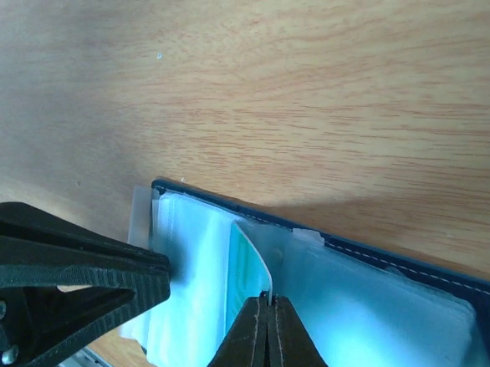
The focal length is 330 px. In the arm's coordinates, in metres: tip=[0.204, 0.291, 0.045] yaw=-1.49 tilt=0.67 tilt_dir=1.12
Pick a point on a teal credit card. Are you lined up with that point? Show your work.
Teal credit card: pixel (249, 277)
Spot straight below the gripper: (316, 280)
Gap right in the picture ~ -0.026 m
Gap up in the picture ~ -0.003 m
Picture right, in the arm's axes = (cos(yaw), sin(yaw)) = (cos(-1.49), sin(-1.49)) = (0.081, -0.997)
Picture up, in the arm's axes = (-sin(yaw), cos(yaw)) = (0.997, 0.081)
Move = gap right * picture right + gap up * picture up = -0.026 * (0.081, -0.997) + (-0.003) * (0.997, 0.081) = (-0.005, 0.026) m
New position = tip + move = (0.204, 0.291) + (-0.005, 0.026) = (0.199, 0.317) m
Distance to move = sqrt((-0.005)**2 + 0.026**2) = 0.026 m
Lined up (within 0.02 m)? 0.026 >= 0.02, so no
